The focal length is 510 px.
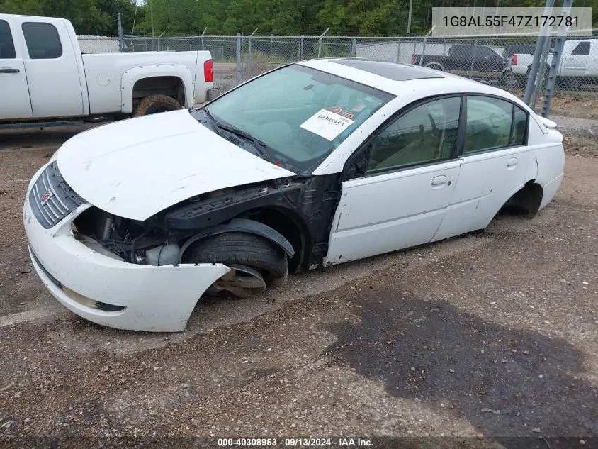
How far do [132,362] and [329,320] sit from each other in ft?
4.11

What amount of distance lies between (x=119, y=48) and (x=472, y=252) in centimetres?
1462

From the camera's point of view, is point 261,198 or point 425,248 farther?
point 425,248

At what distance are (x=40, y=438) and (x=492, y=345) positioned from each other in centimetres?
259

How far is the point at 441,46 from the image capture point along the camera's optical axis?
52.7 ft

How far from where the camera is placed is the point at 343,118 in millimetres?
3657

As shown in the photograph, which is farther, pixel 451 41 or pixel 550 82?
pixel 451 41

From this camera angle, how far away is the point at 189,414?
97.6 inches

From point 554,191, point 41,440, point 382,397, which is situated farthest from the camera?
point 554,191

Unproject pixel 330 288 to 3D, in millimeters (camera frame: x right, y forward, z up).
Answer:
(232, 3770, -470)

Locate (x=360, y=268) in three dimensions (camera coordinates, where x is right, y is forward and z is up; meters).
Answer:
(0.49, 4.11, -0.35)

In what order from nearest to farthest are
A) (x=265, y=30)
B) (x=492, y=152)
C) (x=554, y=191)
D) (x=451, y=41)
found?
(x=492, y=152), (x=554, y=191), (x=451, y=41), (x=265, y=30)

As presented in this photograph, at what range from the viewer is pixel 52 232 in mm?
2944

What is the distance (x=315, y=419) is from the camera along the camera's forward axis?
8.27 ft

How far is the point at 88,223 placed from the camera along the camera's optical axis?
3.34 m

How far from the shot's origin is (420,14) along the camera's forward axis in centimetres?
4842

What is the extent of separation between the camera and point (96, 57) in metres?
7.24

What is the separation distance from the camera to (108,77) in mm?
7408

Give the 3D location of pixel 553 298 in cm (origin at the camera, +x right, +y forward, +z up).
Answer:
(196, 394, -57)

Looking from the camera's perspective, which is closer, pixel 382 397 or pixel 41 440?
pixel 41 440

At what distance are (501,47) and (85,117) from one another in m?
13.6

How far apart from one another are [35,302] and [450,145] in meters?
3.21

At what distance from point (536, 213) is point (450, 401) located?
11.2ft
